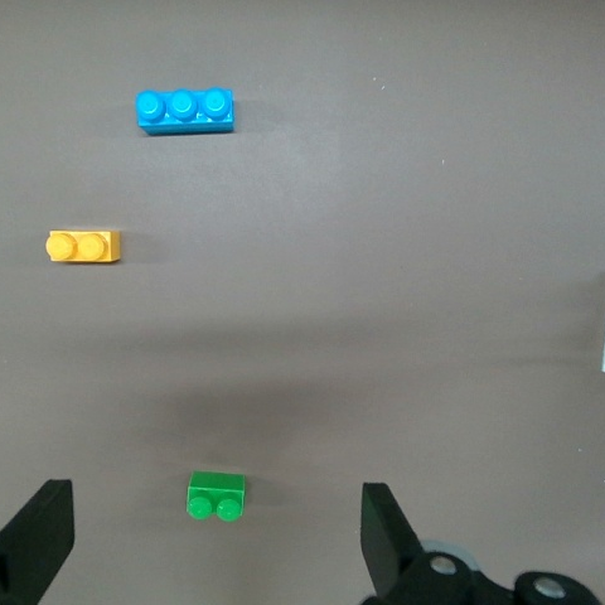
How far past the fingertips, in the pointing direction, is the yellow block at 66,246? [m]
About 0.330 meters, forward only.
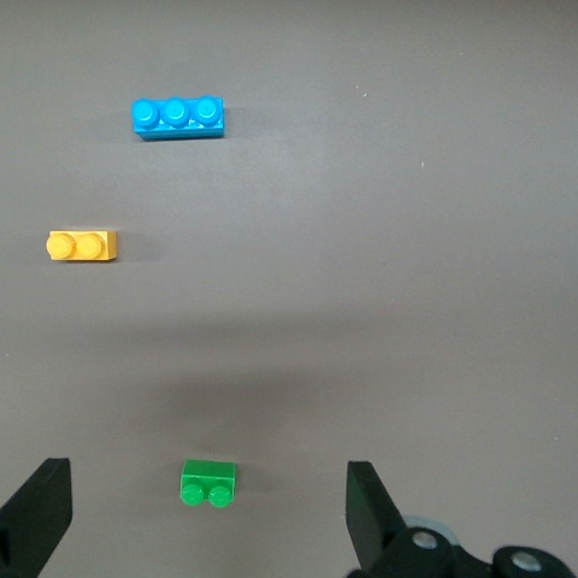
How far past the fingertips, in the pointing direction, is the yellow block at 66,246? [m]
About 0.333 meters, forward only.
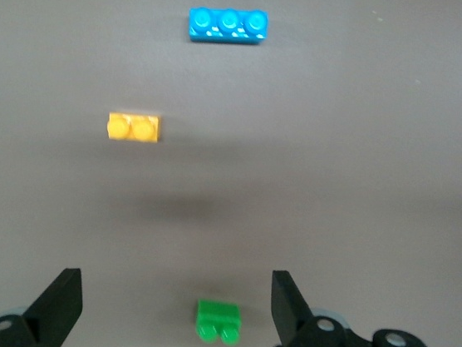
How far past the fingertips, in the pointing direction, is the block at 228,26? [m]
About 0.226 meters, forward only.
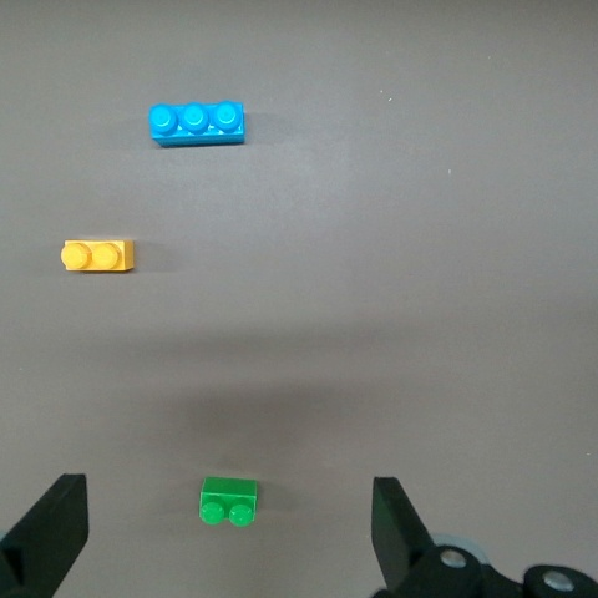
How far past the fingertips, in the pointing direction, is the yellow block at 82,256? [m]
About 0.334 meters, forward only.
